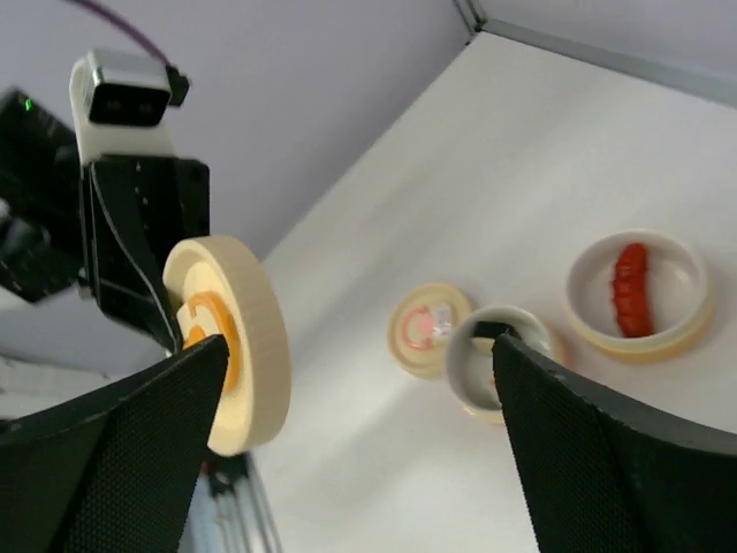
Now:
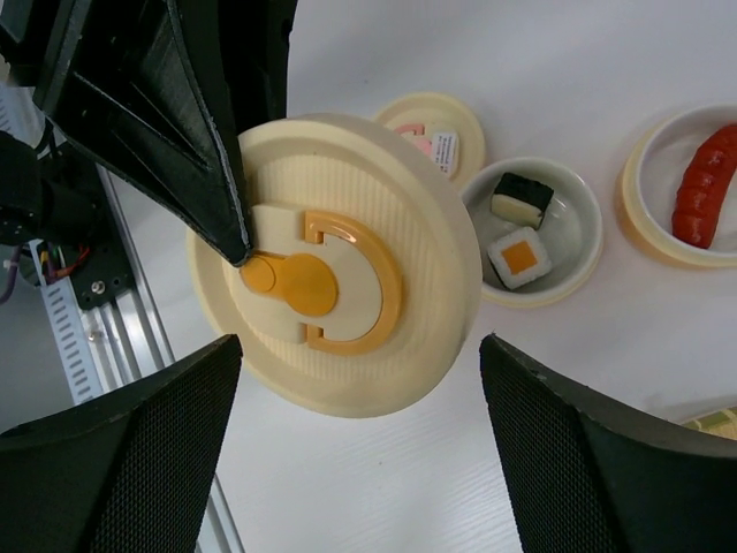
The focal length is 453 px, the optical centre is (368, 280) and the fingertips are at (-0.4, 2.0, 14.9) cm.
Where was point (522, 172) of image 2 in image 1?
[489, 318]
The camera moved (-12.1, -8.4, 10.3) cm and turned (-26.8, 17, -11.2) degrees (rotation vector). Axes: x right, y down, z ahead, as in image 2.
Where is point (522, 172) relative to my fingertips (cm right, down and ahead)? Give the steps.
In image 1: (489, 318)
Lens distortion: small
Corrected for the turn = (489, 318) rotated by (26.8, -17, 11.2) degrees = (365, 110)
Shift in x = 365 - 522 = -157 px
Pixels from centre = 365 - 368 = -3 px
Depth = (focal length * move right - pixels from centre * move ahead) / shift = (453 * (-12.1) - (-3) * 10.3) / (-157) = (-5481.3 - (-30.9)) / (-157) = -5450.4 / (-157) = 34.7 cm
Right of the camera = (x - centre x) * depth / focal length = (522 - 368) * 34.7 / 453 = 11.8 cm
Down from the camera = (y - centre y) * depth / focal length = (172 - 280) * 34.7 / 453 = -8.3 cm
Offset = (right, down, depth) - fingertips = (11.8, -8.3, 34.7) - (-0.4, 2.0, 14.9) = (12.2, -10.3, 19.8) cm
Would the fingertips close on that exact spot? no
